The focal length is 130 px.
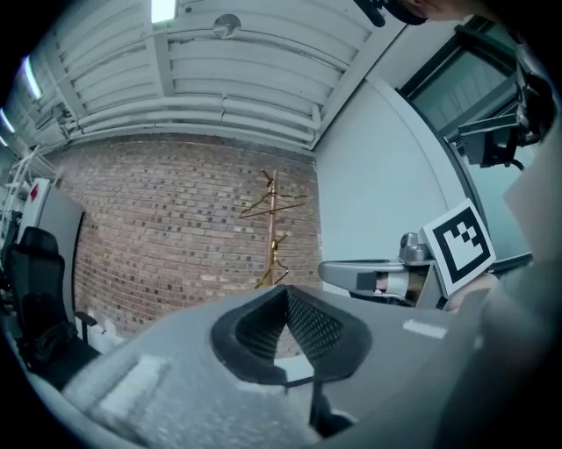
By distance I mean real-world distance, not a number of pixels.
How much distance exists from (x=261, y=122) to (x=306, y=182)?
76.9cm

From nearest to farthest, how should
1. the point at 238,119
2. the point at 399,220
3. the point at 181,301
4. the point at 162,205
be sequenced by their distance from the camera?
the point at 399,220 < the point at 181,301 < the point at 162,205 < the point at 238,119

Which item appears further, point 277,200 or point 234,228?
point 277,200

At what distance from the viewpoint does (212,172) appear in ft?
3.662

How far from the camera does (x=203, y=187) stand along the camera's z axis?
1053 mm

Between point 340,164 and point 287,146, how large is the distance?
26.84 inches

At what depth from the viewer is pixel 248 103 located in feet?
2.998

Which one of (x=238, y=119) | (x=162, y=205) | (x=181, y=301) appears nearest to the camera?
(x=181, y=301)

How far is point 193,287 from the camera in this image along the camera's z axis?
2.705ft

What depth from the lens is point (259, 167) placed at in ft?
4.196

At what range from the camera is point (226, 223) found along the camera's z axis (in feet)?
3.400

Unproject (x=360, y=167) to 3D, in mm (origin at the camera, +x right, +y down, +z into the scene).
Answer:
(603, -419, 895)

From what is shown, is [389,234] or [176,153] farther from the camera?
[176,153]

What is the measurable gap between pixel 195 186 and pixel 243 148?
0.645 meters

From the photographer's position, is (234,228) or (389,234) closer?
(389,234)

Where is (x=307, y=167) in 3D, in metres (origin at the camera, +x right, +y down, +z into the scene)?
(0.300, -0.626, 1.477)

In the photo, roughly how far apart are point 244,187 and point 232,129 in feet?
2.112

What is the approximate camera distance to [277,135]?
1.254 meters

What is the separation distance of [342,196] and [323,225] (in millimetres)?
349

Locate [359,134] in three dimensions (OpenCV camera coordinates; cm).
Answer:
(64.2, -72.1, 89.3)

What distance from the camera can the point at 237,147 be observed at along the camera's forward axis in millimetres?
1271

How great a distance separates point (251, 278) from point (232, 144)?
1.348m

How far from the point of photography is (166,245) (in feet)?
2.739
